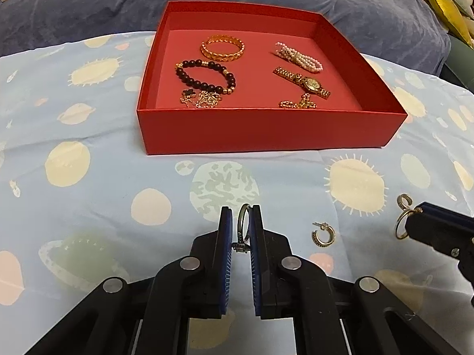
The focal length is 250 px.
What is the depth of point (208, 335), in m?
0.120
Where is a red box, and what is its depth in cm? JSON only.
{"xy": [265, 134], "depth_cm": 19.6}
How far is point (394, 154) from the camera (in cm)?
24.3
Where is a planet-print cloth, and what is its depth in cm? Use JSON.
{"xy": [72, 172], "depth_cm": 17.0}
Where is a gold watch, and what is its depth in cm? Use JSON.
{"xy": [304, 81], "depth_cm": 27.7}
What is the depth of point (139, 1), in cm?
60.0
